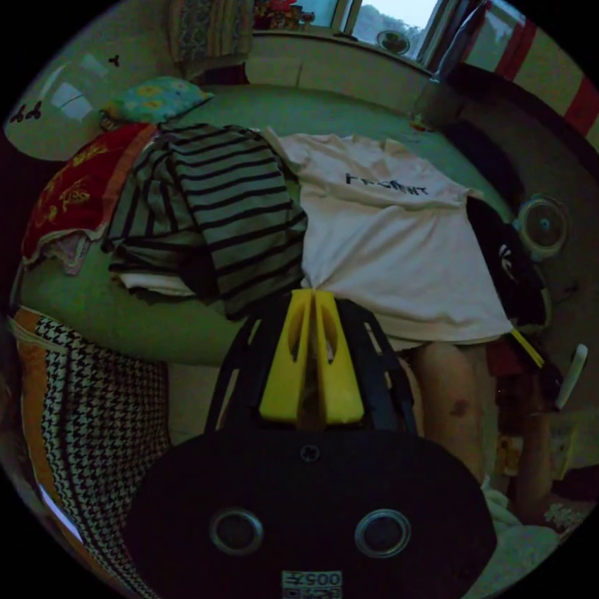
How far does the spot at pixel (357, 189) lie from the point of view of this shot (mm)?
636 millimetres.

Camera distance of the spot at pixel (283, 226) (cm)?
49.6 centimetres.

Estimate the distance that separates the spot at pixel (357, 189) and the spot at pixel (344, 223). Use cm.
17.7 centimetres.

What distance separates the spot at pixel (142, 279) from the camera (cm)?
35.7 centimetres.

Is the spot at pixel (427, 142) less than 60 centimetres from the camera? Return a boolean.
False

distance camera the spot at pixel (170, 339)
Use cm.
46.9 centimetres.

